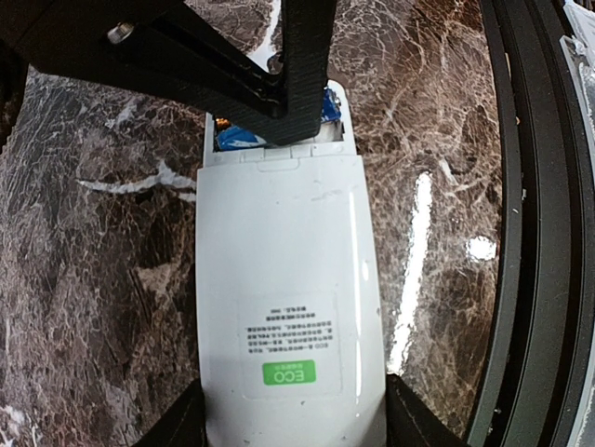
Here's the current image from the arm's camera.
Looking at this photo, is the spot at pixel x=423, y=418 or the spot at pixel x=72, y=348 farther from where the picture was taken? Answer: spot at pixel x=72, y=348
Distance from camera: which is greater, the spot at pixel x=136, y=359 or the spot at pixel x=415, y=430? Answer: spot at pixel x=136, y=359
Along the viewing direction, how far away is the spot at pixel x=306, y=104? In centimetres, please. Number only. Answer: 8.1
Estimate the camera's range to the spot at pixel x=157, y=425. In centimetres, please. Number only. Answer: 6.4
how far between the spot at pixel x=72, y=348 and the spot at pixel x=306, y=104
In centimetres, please. Number only. Answer: 12.9
Tell me how far into the scene the spot at pixel x=496, y=282 sits, measured from the camera. In centimetres, please. Number only. Answer: 10.0
